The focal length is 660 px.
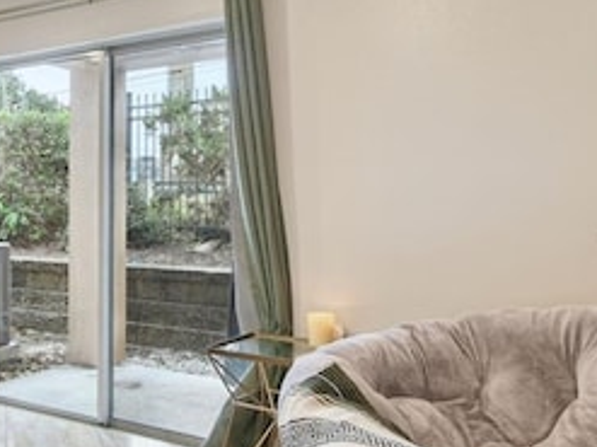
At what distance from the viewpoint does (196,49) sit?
3243mm

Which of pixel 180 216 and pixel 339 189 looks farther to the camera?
pixel 180 216

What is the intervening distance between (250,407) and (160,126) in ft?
4.80

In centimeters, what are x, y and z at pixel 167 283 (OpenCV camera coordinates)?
(-70, 31, 344)

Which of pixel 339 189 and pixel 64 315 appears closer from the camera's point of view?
pixel 339 189

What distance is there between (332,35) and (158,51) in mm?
967

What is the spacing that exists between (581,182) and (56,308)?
8.73 feet

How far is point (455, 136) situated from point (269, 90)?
0.75 m

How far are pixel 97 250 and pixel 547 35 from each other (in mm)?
2247

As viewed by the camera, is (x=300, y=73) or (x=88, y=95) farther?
(x=88, y=95)

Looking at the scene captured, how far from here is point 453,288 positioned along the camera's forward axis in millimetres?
2694

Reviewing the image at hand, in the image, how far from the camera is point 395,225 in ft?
9.10

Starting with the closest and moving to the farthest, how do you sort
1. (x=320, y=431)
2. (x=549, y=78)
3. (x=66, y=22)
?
(x=320, y=431) → (x=549, y=78) → (x=66, y=22)

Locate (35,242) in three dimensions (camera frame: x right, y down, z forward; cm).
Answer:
(-156, 12, 371)

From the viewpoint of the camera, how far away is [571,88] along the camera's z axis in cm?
253

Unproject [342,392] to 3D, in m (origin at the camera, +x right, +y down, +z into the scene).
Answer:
(0.09, 0.42, 1.81)

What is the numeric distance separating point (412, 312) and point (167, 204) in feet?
4.34

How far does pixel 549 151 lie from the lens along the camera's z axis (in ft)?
8.40

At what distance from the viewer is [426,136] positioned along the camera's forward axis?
2711 millimetres

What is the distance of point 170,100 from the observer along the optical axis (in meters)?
3.34

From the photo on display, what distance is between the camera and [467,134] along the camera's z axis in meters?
2.65

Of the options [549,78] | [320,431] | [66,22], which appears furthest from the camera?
[66,22]

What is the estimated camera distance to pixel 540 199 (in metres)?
2.58
